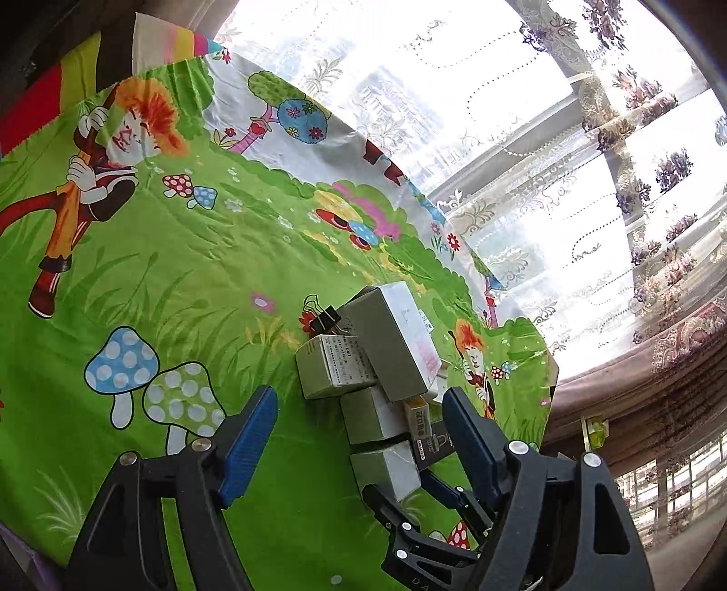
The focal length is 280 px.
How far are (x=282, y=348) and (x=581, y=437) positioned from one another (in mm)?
1442

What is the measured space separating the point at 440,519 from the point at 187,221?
15.64 inches

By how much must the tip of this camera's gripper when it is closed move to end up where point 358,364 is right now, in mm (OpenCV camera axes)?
(1, 4, 86)

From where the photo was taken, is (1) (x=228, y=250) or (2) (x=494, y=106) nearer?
(1) (x=228, y=250)

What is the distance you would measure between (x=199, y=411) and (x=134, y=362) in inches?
2.14

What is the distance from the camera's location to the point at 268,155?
1.092 feet

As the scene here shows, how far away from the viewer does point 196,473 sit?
61 millimetres

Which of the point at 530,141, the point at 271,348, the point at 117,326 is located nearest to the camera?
the point at 117,326

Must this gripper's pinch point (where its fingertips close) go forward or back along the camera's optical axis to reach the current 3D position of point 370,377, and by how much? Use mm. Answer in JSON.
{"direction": "forward", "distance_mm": 88}

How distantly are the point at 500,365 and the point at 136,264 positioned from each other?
600mm

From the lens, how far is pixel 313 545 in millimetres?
153

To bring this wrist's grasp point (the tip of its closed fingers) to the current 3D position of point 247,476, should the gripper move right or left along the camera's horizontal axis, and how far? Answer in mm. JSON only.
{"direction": "left", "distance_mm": 37}

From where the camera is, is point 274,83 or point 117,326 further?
point 274,83

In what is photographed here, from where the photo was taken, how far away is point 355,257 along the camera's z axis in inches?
14.06

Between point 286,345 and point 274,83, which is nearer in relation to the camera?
point 286,345

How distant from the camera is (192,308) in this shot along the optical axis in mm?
182

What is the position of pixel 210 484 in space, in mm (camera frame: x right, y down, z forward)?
(-42, 49, 61)

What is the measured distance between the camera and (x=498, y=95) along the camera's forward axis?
355mm

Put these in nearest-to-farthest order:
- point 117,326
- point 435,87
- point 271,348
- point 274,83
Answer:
point 117,326 → point 271,348 → point 274,83 → point 435,87

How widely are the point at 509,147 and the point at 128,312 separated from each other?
2.271 ft

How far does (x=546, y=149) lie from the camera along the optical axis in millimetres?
421

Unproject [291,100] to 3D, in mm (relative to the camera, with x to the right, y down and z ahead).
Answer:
(-114, -361, 364)

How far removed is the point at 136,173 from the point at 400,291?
279 mm

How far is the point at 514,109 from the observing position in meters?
0.39

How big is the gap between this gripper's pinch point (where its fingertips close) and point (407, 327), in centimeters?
9.6

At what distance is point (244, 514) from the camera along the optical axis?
13.6 centimetres

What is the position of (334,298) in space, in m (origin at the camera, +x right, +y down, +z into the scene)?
(-0.025, -0.016, 0.294)
